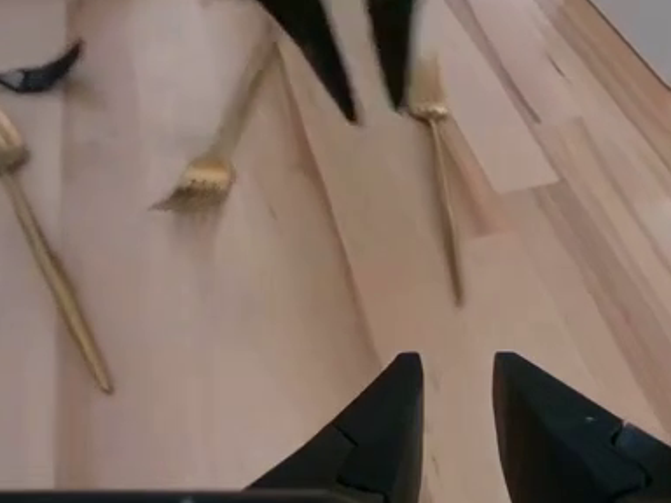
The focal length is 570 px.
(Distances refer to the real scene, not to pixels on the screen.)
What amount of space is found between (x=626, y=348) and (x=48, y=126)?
1.140ft

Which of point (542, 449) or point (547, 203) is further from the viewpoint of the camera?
point (547, 203)

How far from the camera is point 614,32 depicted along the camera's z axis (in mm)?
414

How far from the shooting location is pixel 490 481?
0.730ft

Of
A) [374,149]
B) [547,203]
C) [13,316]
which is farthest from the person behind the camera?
[374,149]

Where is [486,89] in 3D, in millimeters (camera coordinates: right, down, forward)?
(101, -108, 375)

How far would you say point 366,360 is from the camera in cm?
25.9

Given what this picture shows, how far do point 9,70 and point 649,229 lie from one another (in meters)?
0.408

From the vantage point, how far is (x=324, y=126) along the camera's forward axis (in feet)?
1.173

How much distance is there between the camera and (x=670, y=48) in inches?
14.08

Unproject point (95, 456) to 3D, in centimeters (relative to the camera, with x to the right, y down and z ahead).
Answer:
(-9.6, 8.3, 24.0)

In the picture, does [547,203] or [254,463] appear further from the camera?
[547,203]

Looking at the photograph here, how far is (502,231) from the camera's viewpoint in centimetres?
30.2

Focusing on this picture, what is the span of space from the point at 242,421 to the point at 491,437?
10.6 cm

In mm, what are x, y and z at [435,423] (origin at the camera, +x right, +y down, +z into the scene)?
(43, 74, 239)

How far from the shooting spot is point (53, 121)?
0.367 meters

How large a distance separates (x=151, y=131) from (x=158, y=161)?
2.7 cm

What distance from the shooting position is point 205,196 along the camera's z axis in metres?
0.324

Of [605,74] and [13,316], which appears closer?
[13,316]

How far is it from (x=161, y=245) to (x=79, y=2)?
246 millimetres

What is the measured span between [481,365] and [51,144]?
0.275 meters

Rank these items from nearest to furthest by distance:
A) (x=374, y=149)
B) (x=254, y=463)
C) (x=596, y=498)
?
1. (x=596, y=498)
2. (x=254, y=463)
3. (x=374, y=149)

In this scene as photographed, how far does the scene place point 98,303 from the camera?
286 millimetres
